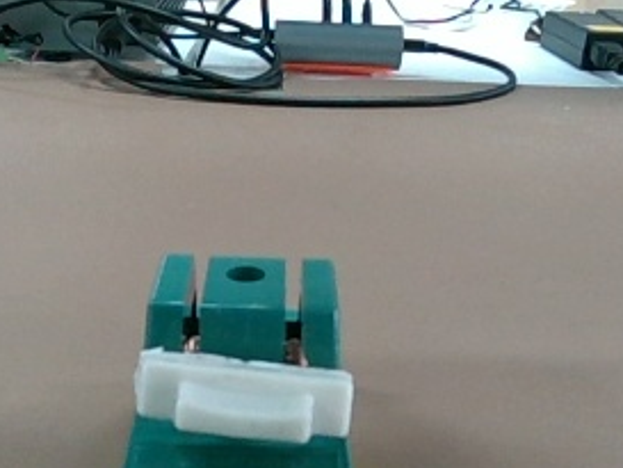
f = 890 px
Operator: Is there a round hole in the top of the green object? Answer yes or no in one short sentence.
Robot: Yes, there is a round hole in its top.
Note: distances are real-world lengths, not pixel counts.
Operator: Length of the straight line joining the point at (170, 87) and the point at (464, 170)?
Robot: Around 20.1 centimetres.
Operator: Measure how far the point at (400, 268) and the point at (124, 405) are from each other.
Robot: Around 13.0 centimetres.
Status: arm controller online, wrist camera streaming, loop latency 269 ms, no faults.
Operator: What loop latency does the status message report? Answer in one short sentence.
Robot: The reported loop latency is 269 ms.
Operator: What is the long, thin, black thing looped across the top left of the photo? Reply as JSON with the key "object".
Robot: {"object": "cable"}
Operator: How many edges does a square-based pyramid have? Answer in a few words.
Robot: Eight edges
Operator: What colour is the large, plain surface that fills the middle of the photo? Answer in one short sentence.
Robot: The surface is brown.
